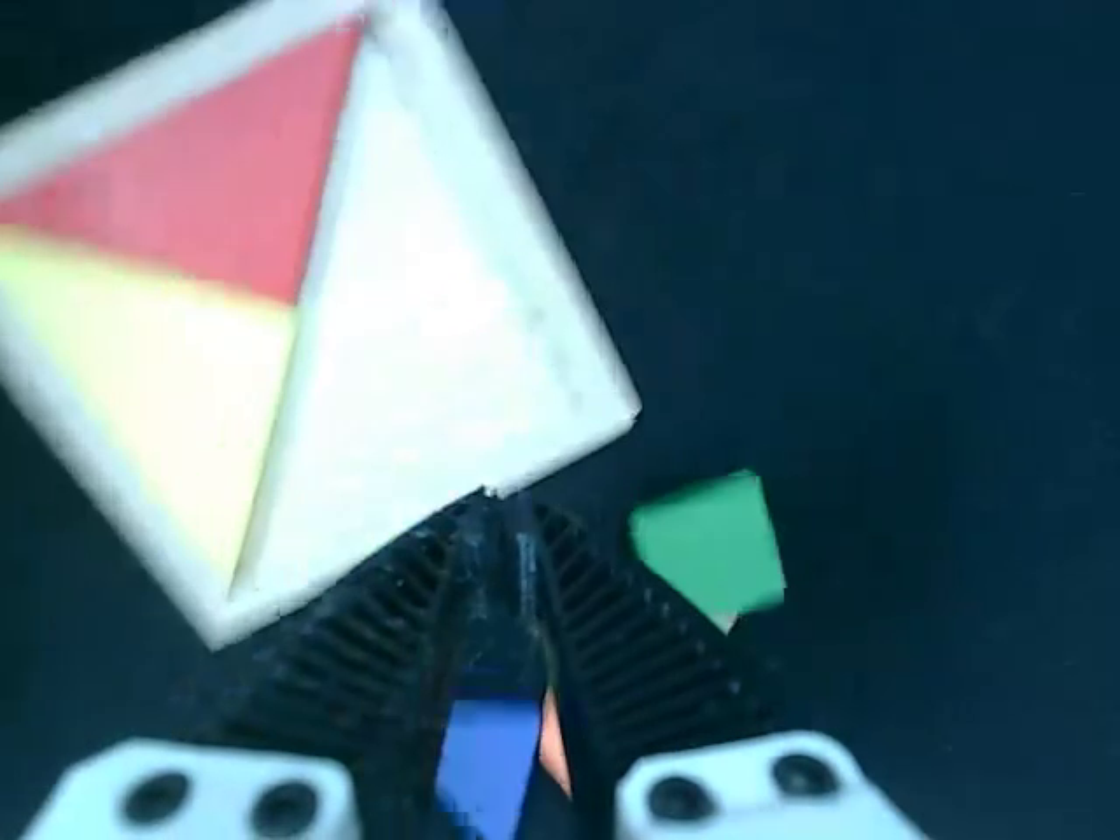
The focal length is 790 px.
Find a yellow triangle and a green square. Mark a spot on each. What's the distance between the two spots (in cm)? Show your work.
Yellow triangle: pixel (149, 377), depth ≈ 18.0 cm
Green square: pixel (707, 543), depth ≈ 21.3 cm
Difference in the image plane ≈ 14.0 cm
Depth difference = 21.3 − 18.0 = 3.3 cm
Straight-line distance = √(difference in the image plane² + depth difference²) = √(14.0² + 3.3²) = 14.4 cm
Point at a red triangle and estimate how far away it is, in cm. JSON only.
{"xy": [210, 167], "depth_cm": 17.2}
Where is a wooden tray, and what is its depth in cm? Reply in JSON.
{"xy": [557, 342], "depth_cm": 20.2}
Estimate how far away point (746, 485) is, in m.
0.21
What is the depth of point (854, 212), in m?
0.21
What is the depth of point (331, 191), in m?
0.18
